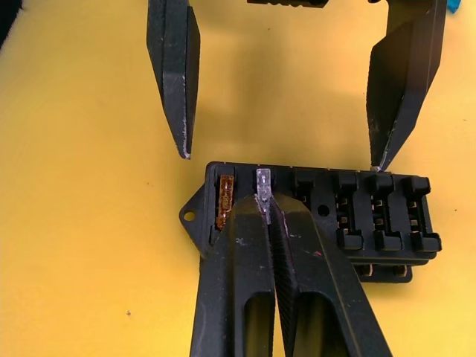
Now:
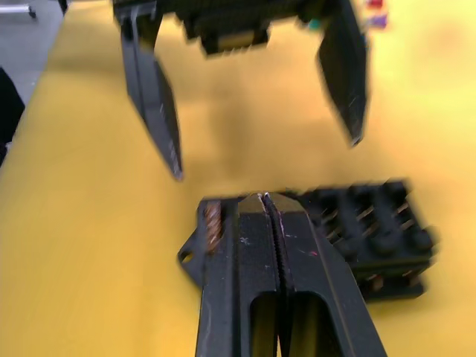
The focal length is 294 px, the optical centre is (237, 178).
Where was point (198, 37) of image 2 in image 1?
out of view
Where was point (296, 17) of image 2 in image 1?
out of view
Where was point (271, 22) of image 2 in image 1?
out of view
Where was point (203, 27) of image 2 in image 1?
out of view
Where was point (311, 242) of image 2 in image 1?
on the gripper
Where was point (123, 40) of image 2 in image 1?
out of view
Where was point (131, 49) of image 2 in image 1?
out of view
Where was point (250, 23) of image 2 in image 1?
out of view
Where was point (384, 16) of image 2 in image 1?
out of view
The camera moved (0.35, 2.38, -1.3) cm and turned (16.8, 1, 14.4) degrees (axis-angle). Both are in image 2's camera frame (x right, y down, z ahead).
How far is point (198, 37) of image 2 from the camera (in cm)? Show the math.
In image 1: out of view, so can't triangulate
Depth ~ 14.7 cm
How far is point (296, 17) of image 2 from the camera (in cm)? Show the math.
In image 1: out of view, so can't triangulate
Depth ~ 14.4 cm
